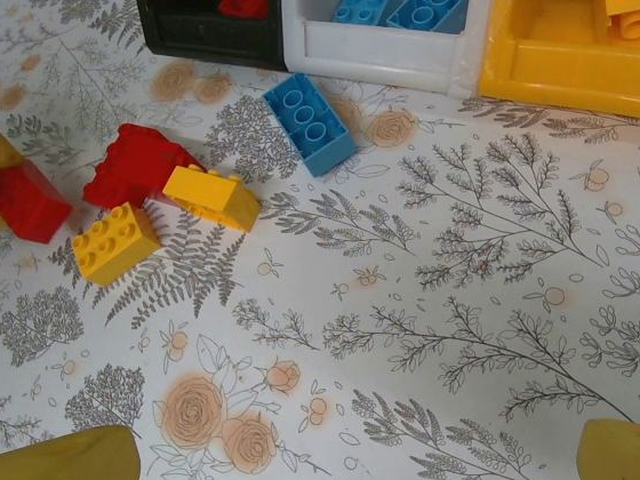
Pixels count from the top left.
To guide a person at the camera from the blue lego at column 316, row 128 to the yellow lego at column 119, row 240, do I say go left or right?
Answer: Left
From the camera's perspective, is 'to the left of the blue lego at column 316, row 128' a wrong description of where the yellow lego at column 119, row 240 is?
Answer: No
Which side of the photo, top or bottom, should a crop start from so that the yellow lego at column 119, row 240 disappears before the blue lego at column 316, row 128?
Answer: Bottom
